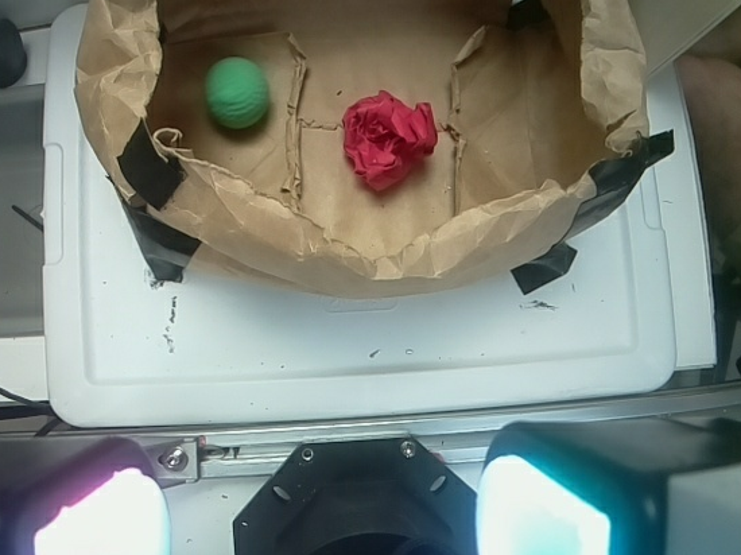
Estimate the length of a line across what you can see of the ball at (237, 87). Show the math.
Actual size ≈ 4.7 cm
Endpoints: (237, 57), (237, 129)
Apparent size = 129 - 57 = 72 px
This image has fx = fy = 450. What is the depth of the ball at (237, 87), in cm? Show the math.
Depth = focal length · actual size / apparent size = 450 · 4.7 / 72 = 29.4 cm
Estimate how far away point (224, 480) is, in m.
0.296
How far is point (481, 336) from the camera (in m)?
0.295
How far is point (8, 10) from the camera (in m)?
0.300
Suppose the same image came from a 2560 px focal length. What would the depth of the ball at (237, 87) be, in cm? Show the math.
Depth = focal length · actual size / apparent size = 2560 · 4.7 / 72 = 167.1 cm
